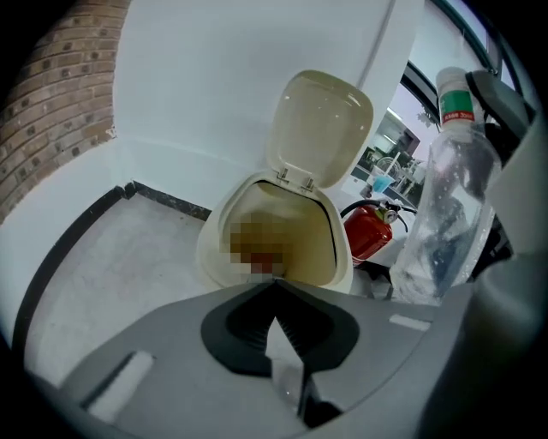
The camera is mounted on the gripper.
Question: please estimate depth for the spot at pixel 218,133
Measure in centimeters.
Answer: 36.7 centimeters.

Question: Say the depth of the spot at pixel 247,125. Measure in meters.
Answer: 0.345 meters.

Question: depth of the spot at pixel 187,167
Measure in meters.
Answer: 0.454 meters.

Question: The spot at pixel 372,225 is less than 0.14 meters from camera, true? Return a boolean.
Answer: False

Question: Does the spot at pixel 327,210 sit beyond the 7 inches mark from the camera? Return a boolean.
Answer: True

